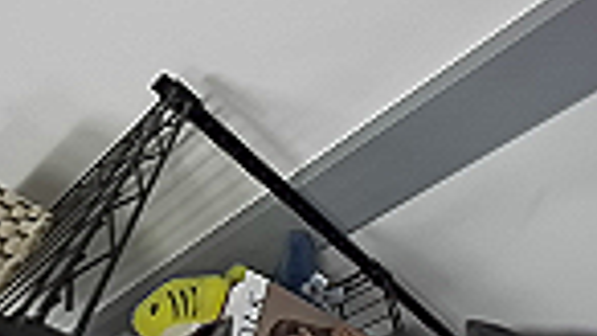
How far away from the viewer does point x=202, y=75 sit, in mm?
434

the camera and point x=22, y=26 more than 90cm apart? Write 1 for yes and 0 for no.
0

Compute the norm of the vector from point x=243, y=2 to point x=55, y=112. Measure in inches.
11.9

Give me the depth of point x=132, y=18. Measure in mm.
393

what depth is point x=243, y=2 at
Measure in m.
0.381

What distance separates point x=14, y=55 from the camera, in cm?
42.3

